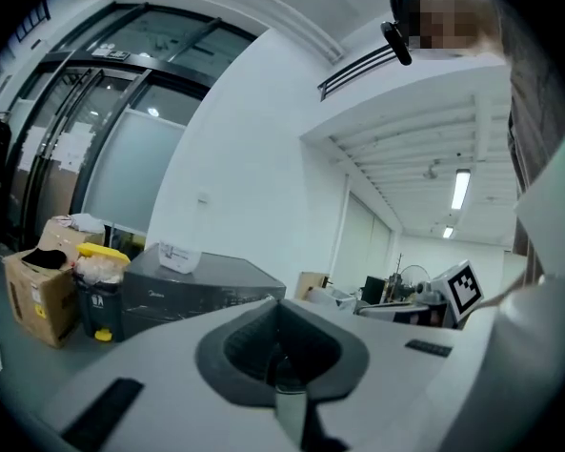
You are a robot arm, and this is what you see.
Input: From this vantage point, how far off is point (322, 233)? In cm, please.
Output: Roughly 202.8 centimeters.
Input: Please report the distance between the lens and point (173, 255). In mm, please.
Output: It's about 398 millimeters away.
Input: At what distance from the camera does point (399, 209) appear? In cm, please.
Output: Close to 336.3 centimeters.
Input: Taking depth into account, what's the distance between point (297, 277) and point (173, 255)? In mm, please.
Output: It comes to 1612 millimeters.
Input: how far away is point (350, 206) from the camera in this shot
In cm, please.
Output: About 268.6 centimeters.
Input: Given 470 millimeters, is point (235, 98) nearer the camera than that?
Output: No.
